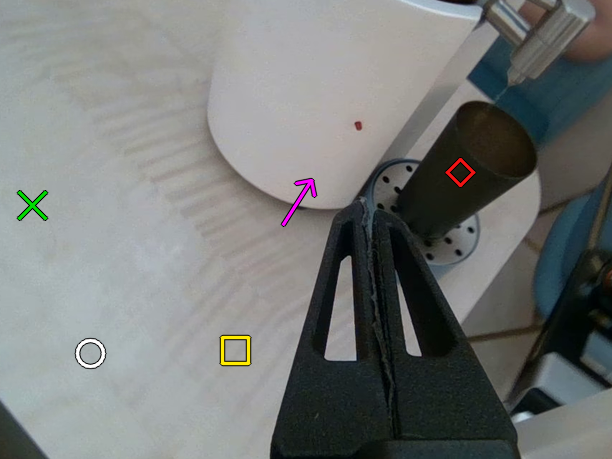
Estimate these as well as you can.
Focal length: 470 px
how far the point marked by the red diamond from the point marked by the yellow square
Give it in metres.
They're about 0.232m apart.
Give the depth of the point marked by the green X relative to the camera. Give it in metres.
Estimated at 0.396m.
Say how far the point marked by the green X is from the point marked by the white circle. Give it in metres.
~0.138m
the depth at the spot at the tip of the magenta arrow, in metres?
I'd say 0.425m.
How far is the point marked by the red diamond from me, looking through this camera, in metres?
0.367m, roughly.
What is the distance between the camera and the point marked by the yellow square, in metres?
It's about 0.384m away.
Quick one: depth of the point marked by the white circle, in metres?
Estimated at 0.349m.
